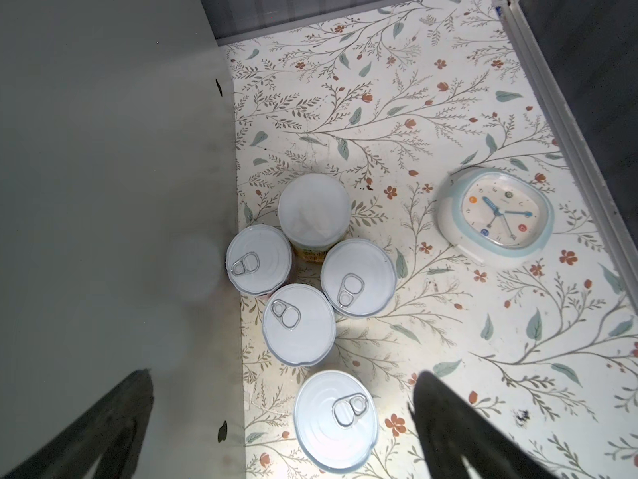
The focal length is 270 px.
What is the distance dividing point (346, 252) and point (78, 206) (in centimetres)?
22.6

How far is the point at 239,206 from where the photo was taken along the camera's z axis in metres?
0.375

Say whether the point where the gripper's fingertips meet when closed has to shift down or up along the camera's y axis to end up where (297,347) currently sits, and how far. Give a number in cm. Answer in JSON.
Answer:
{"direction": "down", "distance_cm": 5.0}

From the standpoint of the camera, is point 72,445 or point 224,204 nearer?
point 72,445

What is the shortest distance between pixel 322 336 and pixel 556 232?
0.295m

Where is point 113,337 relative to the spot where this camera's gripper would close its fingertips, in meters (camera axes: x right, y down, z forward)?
(-0.091, -0.001, 0.031)

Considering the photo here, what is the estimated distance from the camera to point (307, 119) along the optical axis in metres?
0.411

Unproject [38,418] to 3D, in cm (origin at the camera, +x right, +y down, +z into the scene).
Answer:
(-10.4, 6.2, 8.7)

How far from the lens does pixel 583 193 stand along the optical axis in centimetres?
36.5

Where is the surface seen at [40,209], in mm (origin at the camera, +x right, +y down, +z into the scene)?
(-113, -11, 94)

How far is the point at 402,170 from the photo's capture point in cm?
37.9

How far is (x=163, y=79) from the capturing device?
8.11 inches

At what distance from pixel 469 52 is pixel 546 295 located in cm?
33.4

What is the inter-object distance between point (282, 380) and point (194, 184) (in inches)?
8.88

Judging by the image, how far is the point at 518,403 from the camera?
0.301 meters

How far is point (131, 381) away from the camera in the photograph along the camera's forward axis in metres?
0.085

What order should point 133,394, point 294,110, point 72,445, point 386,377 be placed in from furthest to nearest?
1. point 294,110
2. point 386,377
3. point 133,394
4. point 72,445

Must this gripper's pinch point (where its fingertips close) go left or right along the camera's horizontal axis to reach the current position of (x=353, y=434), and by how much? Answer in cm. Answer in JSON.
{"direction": "right", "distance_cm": 4.2}

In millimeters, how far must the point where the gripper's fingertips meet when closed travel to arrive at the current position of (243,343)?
252

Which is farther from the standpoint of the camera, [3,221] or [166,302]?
[166,302]

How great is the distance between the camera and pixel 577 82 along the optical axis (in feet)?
1.411

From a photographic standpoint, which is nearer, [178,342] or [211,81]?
[178,342]

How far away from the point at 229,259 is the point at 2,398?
0.216 metres

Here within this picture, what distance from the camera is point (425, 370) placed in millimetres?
311

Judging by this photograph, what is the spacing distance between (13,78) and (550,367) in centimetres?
45.1

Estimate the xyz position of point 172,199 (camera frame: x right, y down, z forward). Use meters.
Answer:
(-0.117, -0.030, 0.199)

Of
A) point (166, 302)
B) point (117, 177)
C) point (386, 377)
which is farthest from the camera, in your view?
point (386, 377)
